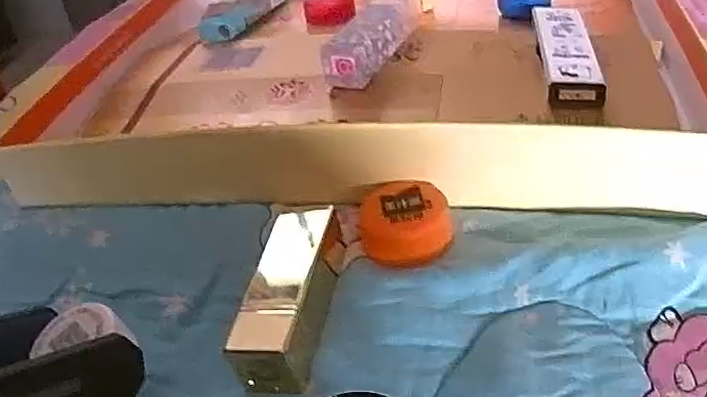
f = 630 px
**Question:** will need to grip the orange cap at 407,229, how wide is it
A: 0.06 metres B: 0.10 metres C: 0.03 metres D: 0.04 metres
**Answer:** C

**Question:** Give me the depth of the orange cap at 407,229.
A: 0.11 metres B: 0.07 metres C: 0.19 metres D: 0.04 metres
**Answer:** C

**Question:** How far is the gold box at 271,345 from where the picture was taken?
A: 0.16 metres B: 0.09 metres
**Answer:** A

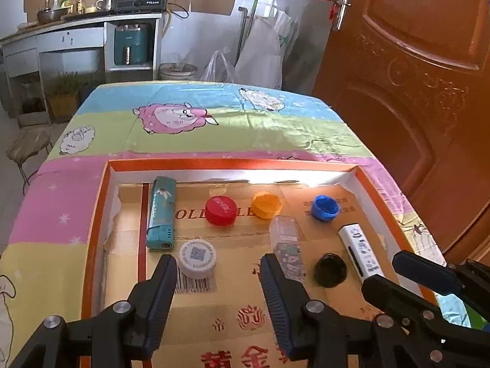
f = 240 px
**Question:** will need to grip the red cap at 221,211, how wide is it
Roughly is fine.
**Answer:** 0.03 metres

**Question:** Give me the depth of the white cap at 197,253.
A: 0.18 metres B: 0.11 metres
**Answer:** A

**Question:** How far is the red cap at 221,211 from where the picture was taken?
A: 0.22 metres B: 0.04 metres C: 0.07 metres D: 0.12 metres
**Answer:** A

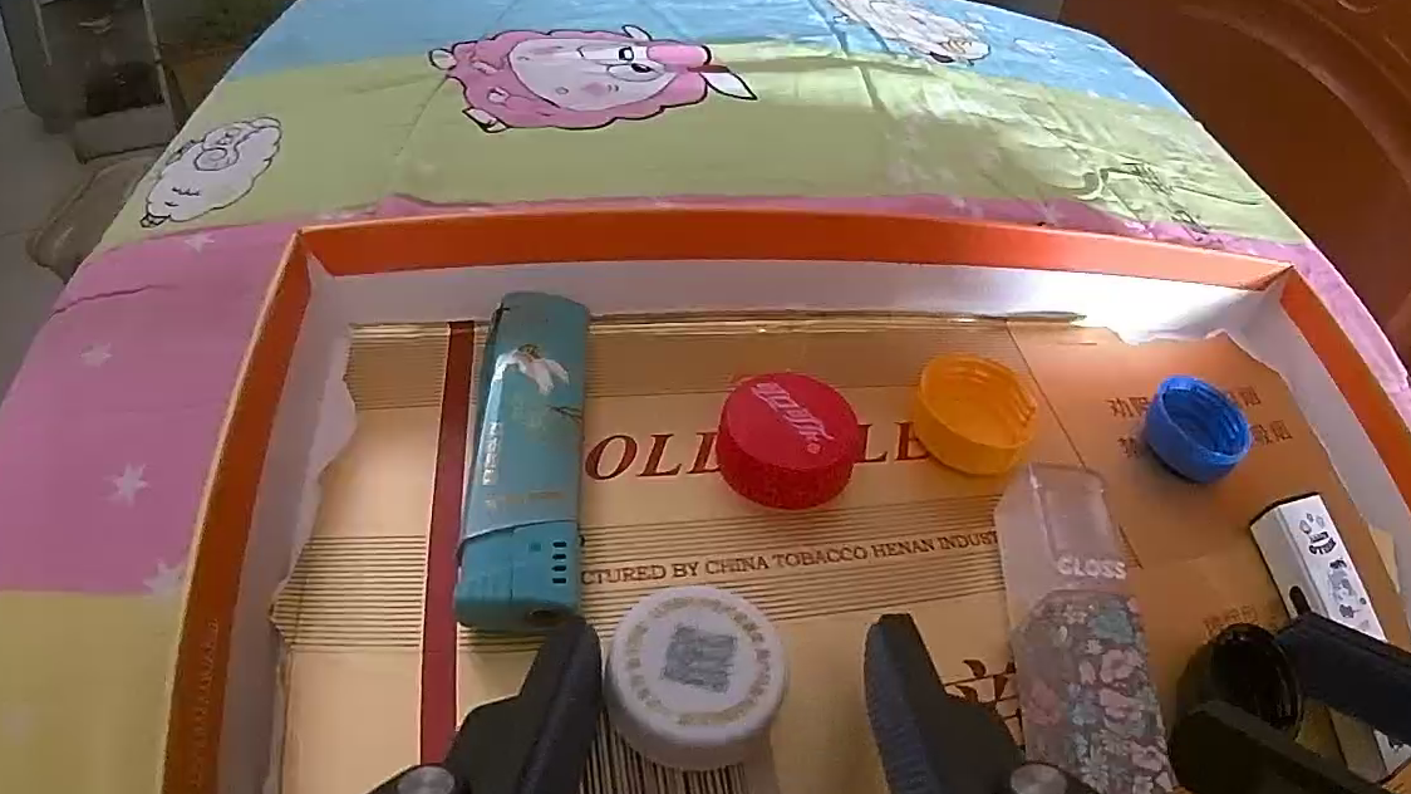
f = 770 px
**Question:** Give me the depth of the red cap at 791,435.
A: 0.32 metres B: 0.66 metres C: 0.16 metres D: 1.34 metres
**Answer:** C

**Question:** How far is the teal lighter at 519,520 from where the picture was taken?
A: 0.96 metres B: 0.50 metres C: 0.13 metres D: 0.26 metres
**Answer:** C

